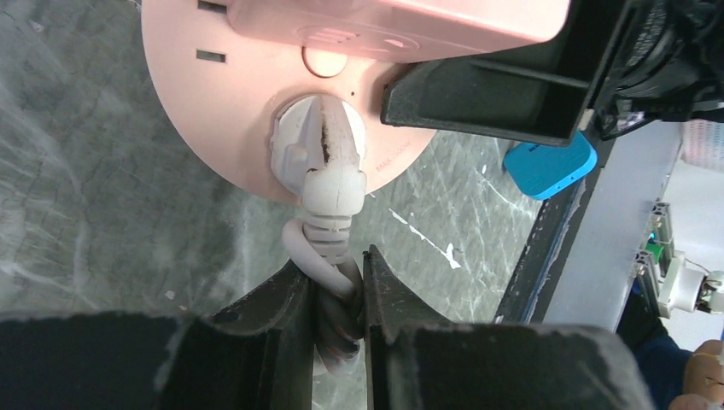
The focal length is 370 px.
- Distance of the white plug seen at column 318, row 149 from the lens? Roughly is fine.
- It's roughly 104 millimeters from the lens.
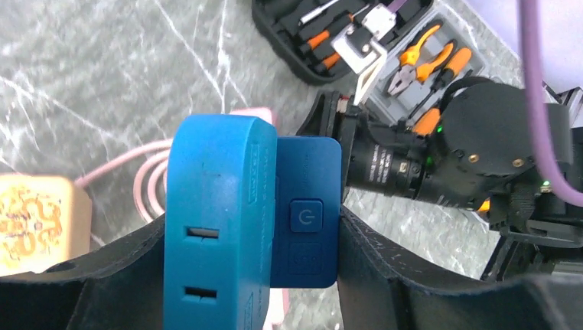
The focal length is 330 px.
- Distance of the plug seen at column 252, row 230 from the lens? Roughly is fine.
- It's roughly 86 millimeters from the lens.
